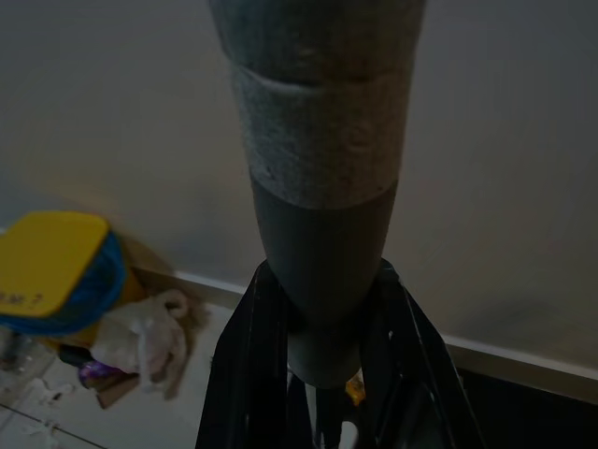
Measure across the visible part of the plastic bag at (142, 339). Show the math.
True size ~ 18.6 cm
Endpoints: (96, 337), (185, 341)
Size in pixels = sqrt((185 - 96)**2 + (341 - 337)**2) = 89 px
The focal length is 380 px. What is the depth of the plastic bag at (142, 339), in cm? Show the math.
Depth = focal length * true size / size in pixels = 380 * 18.6 / 89 = 79.4 cm
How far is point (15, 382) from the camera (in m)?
0.86
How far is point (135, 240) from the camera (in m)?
0.87
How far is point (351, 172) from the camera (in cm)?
6.2
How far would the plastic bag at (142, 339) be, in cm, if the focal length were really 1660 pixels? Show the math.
Depth = focal length * true size / size in pixels = 1660 * 18.6 / 89 = 346.9 cm
